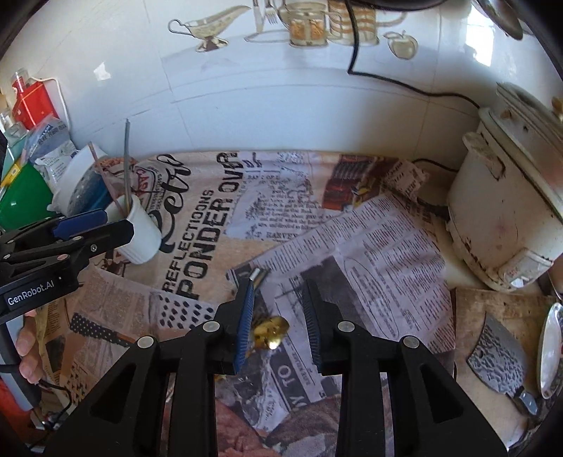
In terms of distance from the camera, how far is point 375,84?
24.8 cm

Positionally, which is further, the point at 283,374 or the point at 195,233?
the point at 195,233

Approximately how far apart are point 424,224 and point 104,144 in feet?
2.457

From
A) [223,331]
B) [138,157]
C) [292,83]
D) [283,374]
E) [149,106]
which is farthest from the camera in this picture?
[138,157]

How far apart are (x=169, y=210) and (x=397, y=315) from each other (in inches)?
17.13

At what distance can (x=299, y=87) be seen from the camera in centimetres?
28.2

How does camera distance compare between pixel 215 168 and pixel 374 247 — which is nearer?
pixel 374 247

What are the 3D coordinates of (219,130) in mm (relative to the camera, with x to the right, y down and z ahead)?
(-105, -192, 370)

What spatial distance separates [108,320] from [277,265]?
31.2 centimetres

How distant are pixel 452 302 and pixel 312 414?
240 mm

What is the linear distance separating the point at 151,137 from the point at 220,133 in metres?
0.171

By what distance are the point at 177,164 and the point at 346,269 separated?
1.267ft

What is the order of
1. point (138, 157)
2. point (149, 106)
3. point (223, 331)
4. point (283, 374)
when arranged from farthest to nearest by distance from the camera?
1. point (138, 157)
2. point (149, 106)
3. point (283, 374)
4. point (223, 331)

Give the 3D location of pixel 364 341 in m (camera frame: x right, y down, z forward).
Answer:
(0.032, 0.040, 0.068)

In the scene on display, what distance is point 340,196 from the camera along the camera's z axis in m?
0.365

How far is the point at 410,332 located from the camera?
0.222m

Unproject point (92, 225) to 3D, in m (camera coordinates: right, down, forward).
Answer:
(-0.168, -0.006, 0.147)

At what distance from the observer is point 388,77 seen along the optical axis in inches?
9.10

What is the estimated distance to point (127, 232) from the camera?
0.443 feet

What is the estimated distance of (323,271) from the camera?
0.290m

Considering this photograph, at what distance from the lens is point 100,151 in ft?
1.177

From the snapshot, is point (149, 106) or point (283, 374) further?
point (149, 106)

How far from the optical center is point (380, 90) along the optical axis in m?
0.254
